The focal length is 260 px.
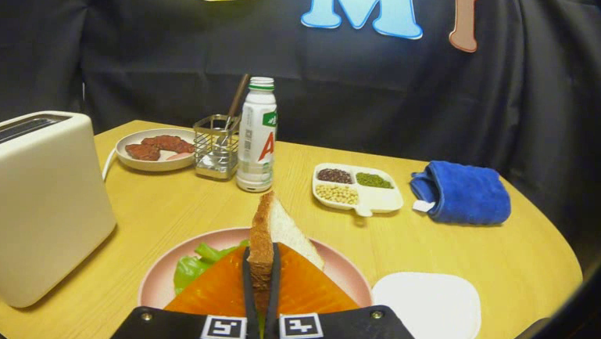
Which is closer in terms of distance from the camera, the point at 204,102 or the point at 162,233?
the point at 162,233

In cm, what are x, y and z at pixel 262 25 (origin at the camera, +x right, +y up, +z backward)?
(-10.1, 48.9, -64.3)

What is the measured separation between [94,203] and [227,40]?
675 mm

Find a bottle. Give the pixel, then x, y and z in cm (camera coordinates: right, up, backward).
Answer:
[257,137], at (-6.5, 5.6, -38.4)

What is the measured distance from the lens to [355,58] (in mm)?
666

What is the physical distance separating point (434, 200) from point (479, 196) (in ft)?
0.288

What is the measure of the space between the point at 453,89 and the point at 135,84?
1091 millimetres

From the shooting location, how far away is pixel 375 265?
28.7cm

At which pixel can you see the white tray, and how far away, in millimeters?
(433, 310), 205 millimeters

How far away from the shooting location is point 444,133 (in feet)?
2.432

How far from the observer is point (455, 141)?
0.750 meters

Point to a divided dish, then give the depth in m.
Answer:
(357, 188), 0.438 m

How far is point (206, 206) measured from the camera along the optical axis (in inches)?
14.63

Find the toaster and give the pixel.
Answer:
(19, 203)

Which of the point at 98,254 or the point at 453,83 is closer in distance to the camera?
the point at 98,254

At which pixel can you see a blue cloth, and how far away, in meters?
[464,193], 0.366 meters

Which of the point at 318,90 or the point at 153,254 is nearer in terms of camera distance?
the point at 153,254

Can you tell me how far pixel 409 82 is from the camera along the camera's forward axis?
0.683 metres

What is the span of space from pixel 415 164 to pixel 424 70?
0.342 metres

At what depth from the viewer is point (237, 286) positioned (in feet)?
0.331

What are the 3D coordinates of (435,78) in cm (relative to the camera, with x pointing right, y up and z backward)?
(43.2, 30.5, -67.1)

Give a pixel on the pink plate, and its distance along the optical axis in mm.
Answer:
(338, 266), 252 mm

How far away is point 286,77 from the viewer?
70.1cm
